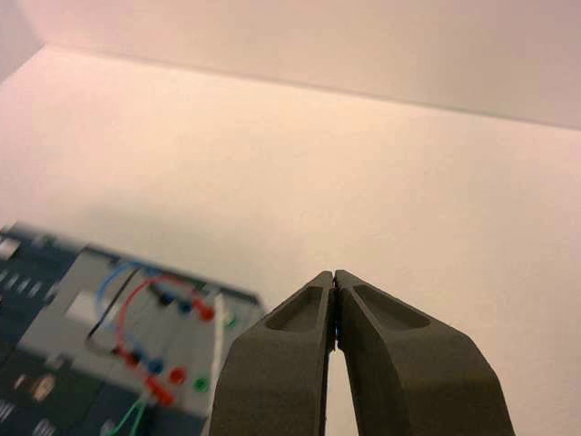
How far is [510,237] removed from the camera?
458mm

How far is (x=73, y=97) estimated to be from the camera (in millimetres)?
714

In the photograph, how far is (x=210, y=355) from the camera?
33.9 centimetres

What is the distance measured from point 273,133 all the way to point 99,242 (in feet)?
0.957

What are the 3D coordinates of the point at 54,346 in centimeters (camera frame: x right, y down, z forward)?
(-21.4, 11.7, 36.3)

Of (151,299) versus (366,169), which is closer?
(151,299)

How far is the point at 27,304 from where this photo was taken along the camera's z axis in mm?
390

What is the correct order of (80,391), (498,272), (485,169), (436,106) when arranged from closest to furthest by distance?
(80,391) → (498,272) → (485,169) → (436,106)

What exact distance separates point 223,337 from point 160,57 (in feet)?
1.896

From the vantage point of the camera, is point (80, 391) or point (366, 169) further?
point (366, 169)

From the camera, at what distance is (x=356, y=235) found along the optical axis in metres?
0.486

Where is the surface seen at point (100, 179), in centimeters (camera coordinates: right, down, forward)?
(-28.4, -5.8, 59.5)

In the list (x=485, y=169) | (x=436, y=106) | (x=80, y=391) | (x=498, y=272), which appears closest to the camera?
(x=80, y=391)

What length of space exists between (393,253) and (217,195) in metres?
0.254

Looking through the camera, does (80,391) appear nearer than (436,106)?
Yes

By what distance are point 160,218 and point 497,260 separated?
1.435ft

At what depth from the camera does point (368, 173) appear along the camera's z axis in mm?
537

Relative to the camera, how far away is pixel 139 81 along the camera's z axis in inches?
28.30

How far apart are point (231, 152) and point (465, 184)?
0.339 m

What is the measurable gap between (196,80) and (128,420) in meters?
0.560

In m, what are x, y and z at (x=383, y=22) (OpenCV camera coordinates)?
(0.128, -0.268, 0.517)

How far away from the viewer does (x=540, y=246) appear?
44.6 cm

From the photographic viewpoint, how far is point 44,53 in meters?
0.809
